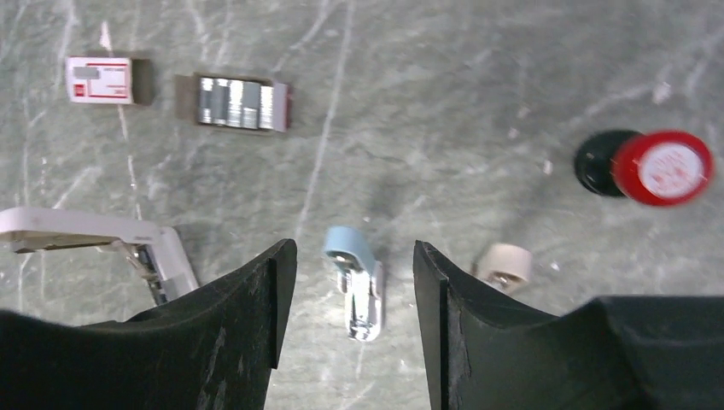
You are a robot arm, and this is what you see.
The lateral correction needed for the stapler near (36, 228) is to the left.
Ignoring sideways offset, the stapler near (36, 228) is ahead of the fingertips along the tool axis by 49 millimeters.
